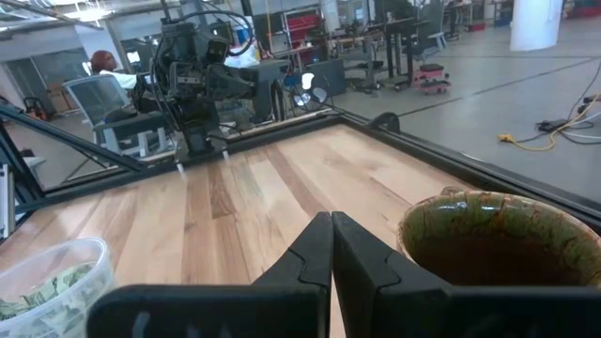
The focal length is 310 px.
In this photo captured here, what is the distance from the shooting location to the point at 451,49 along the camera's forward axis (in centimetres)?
453.1

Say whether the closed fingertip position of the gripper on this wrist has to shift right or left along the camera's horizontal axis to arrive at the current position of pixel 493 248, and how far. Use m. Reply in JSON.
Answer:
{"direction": "right", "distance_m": 0.124}

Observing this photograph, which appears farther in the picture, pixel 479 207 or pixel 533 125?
pixel 533 125

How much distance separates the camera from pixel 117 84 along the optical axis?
2104 mm

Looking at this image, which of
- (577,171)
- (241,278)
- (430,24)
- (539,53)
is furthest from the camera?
(430,24)

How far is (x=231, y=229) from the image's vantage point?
17.21 inches

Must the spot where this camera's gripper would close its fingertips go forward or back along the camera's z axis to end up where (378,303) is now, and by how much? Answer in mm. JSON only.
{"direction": "back", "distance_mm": 50}

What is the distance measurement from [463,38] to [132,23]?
15.137 feet

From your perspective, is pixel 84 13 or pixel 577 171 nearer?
pixel 577 171

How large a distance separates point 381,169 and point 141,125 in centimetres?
93.4

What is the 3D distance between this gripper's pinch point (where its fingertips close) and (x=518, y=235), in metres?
0.160

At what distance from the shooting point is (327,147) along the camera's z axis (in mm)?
661

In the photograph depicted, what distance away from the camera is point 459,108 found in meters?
3.251

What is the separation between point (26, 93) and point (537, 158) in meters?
5.090

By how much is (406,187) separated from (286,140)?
1.237ft

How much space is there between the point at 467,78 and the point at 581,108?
138.1 cm

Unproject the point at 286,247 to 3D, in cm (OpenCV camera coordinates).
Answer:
(-1.6, 9.4, 37.5)

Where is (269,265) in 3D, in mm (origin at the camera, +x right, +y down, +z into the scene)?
(-36, 109, 353)

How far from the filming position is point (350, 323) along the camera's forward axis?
80mm

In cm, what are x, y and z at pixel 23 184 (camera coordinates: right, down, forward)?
(-57.9, 2.8, 63.1)

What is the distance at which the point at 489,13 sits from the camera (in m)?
4.327

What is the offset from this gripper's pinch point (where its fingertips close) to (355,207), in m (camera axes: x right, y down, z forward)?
(0.067, 0.032, 0.322)

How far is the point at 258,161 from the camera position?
66.1cm

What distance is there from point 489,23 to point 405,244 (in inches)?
215.40

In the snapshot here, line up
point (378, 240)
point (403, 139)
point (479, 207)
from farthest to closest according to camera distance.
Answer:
point (403, 139), point (479, 207), point (378, 240)

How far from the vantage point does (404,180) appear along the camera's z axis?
0.472 metres

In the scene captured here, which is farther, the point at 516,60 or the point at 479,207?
the point at 516,60
